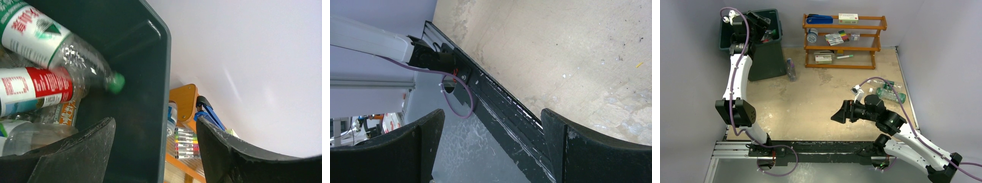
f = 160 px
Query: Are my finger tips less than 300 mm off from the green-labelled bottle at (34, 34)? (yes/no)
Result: yes
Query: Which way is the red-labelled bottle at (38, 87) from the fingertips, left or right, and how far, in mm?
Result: left 157 mm
